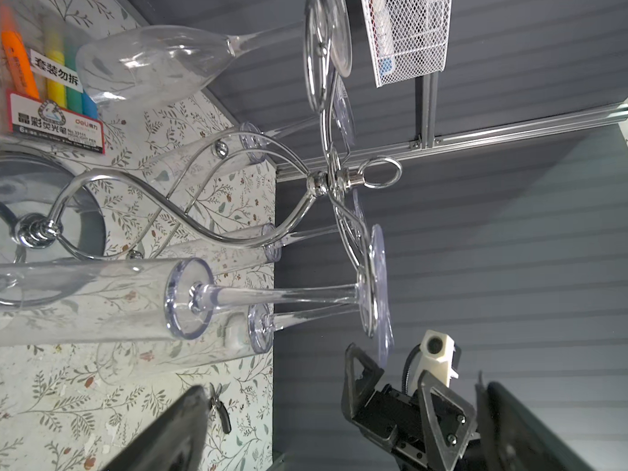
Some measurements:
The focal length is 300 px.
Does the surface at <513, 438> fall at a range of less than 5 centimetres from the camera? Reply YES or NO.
NO.

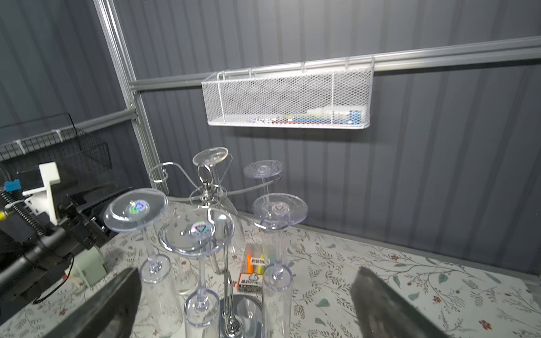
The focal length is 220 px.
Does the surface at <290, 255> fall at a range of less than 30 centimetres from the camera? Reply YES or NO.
NO.

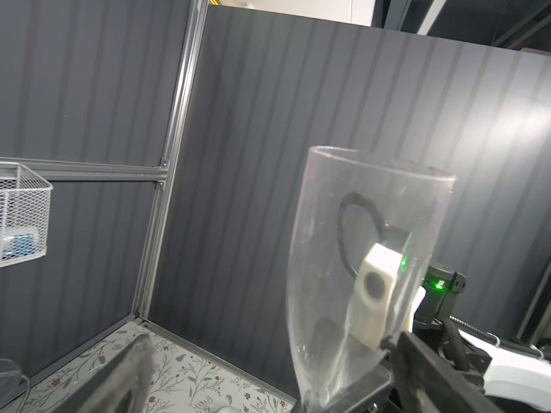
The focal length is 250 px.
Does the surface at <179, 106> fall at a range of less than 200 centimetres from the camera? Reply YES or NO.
YES.

